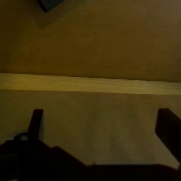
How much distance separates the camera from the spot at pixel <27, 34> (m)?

0.283 m

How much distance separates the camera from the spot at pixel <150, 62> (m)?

0.376 m

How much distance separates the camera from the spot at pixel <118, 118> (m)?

0.298 m

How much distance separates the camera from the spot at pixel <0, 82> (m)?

0.282 m

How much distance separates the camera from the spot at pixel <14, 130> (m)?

0.229 m

